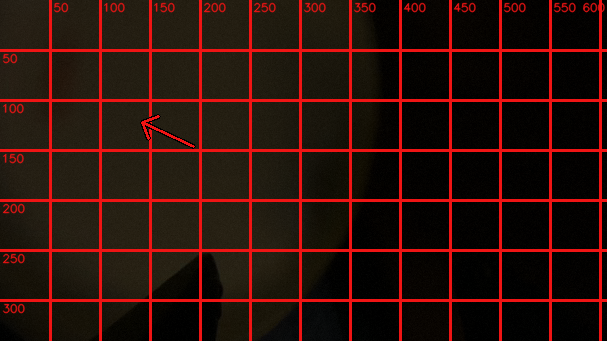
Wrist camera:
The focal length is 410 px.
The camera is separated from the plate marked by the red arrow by 0.173 m.
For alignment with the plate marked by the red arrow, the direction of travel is left.
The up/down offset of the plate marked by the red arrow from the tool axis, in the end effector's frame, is 0.003 m up.
